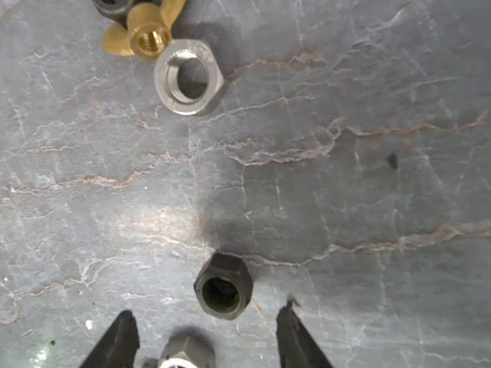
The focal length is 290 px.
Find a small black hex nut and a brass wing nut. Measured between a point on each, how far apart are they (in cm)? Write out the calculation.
Small black hex nut: pixel (223, 286), depth ≈ 12.2 cm
Brass wing nut: pixel (142, 39), depth ≈ 10.3 cm
Offset across the image ≈ 9.4 cm
Depth offset = 12.2 - 10.3 = 1.9 cm
Total distance = sqrt(offset across the image^2 + depth offset^2) = sqrt(9.4^2 + 1.9^2) = 9.6 cm
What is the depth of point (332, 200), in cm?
10.8
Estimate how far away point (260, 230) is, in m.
0.118
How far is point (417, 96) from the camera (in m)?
0.095
